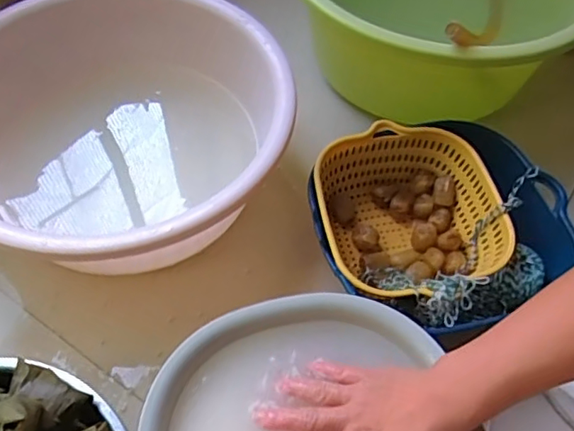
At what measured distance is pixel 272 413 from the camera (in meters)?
0.470

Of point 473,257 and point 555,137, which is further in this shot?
point 555,137

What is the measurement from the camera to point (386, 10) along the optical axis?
1.037m

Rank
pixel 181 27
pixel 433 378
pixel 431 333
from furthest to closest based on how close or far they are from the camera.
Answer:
1. pixel 181 27
2. pixel 431 333
3. pixel 433 378

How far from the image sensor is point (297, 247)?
2.207 feet

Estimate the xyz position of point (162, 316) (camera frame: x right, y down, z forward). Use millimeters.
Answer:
(-135, 109, 607)

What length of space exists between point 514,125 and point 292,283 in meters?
0.408

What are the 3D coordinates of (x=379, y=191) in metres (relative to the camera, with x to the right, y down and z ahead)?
(0.109, -0.028, 0.659)

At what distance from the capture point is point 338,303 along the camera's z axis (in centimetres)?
51.4

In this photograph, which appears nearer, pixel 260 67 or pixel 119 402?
pixel 119 402

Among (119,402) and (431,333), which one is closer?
(431,333)

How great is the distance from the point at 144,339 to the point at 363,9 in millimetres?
729

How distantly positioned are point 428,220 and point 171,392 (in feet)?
1.145

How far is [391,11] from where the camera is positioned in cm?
104.0

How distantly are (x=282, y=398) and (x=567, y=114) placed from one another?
59.1 cm

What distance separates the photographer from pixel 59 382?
18.14 inches

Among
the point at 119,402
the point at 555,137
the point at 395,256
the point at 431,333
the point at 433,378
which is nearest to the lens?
the point at 433,378

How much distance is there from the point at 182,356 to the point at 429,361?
0.216 meters

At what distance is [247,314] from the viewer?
506mm

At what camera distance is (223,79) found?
719 millimetres

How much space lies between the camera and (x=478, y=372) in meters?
0.400

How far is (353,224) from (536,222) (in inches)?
7.77

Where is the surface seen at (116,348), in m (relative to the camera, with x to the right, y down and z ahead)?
(-0.181, 0.141, 0.595)
